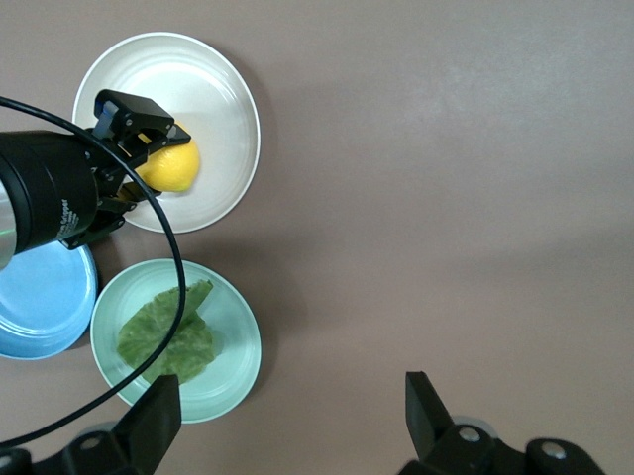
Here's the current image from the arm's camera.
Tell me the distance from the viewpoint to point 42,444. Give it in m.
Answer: 0.498 m
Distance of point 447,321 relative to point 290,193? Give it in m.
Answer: 0.218 m
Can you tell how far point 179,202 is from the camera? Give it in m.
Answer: 0.414 m
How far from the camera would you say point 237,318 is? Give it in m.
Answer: 0.430 m
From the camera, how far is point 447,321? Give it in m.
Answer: 0.416 m
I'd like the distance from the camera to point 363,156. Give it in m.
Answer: 0.393 m
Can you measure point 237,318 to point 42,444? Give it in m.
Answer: 0.333 m
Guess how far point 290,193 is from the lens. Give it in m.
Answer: 0.406 m
